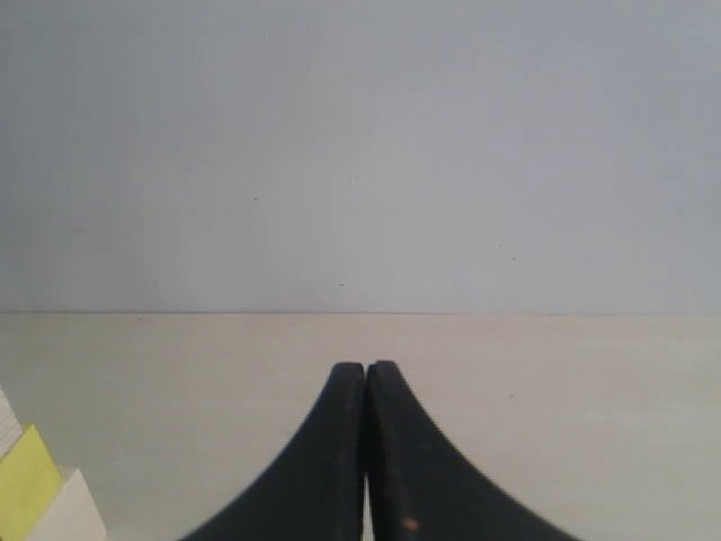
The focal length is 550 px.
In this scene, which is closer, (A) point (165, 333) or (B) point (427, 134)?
(B) point (427, 134)

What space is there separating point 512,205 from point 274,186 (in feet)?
0.90

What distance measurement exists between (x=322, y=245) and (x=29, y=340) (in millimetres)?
401

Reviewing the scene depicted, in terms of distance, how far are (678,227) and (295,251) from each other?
439mm

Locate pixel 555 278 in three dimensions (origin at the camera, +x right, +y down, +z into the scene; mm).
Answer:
(236, 36, 669)

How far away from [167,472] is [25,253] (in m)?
0.40

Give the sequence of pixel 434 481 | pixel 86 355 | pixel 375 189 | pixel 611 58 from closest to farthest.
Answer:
1. pixel 434 481
2. pixel 611 58
3. pixel 375 189
4. pixel 86 355

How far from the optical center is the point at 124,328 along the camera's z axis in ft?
2.40

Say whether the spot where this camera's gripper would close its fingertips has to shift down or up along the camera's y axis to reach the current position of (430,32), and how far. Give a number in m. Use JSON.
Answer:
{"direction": "up", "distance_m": 0.245}

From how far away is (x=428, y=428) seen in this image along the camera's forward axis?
3.48 inches

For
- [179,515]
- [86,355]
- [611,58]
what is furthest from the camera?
[86,355]

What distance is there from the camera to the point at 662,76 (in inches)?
21.35

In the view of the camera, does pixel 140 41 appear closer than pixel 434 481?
No

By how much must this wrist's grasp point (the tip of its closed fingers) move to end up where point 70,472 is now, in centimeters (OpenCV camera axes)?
(-22.1, 13.7, 30.6)

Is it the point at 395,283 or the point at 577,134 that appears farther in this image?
the point at 395,283

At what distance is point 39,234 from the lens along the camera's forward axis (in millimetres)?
723

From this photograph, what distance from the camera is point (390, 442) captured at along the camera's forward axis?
8.4cm

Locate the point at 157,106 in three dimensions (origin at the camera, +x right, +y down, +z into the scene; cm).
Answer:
(-22.3, -15.7, 61.8)

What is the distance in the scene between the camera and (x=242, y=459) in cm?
52.6

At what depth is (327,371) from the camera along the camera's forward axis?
62.8cm

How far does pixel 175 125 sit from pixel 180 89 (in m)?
0.04

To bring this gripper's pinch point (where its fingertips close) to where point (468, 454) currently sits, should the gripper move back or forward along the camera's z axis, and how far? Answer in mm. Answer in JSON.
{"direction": "forward", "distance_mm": 391}

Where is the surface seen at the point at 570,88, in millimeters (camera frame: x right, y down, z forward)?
(211, -160, 558)

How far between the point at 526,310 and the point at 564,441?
8.12 inches

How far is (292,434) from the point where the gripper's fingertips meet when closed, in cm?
45.9

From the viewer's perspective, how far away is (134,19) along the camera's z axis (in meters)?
0.57

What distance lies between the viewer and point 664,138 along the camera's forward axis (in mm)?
572
